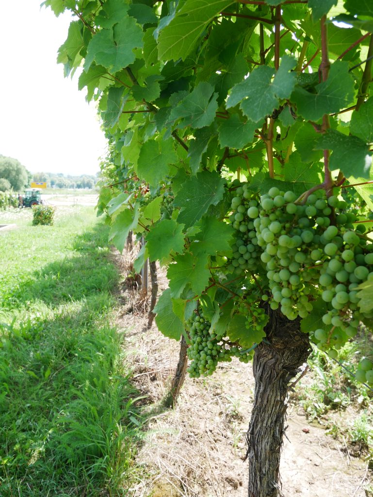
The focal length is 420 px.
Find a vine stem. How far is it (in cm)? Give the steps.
Position in the image: (326, 117)
Endpoints: (323, 15), (327, 195)
Size in pixels = √((327 - 323)² + (195 - 15)²) = 180 px
Real size ≈ 25.1 cm
Depth = focal length × real size / size in pixels = 420 × 25.1 / 180 = 58.6 cm
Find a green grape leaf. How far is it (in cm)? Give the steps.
Position in the image: (264, 90)
Endpoints: (227, 107), (295, 65)
Size in pixels = √((295 - 227)² + (107 - 65)²) = 80 px
Real size ≈ 11.0 cm
Depth = focal length × real size / size in pixels = 420 × 11.0 / 80 = 57.8 cm
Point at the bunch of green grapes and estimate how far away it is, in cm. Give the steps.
Position in the image: (243, 233)
Endpoints: (242, 184), (243, 272)
Size in pixels = √((243 - 242)² + (272 - 184)²) = 88 px
Real size ≈ 15.8 cm
Depth = focal length × real size / size in pixels = 420 × 15.8 / 88 = 75.4 cm
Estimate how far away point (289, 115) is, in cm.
62.8
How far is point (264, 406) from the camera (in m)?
1.089
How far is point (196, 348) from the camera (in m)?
1.109
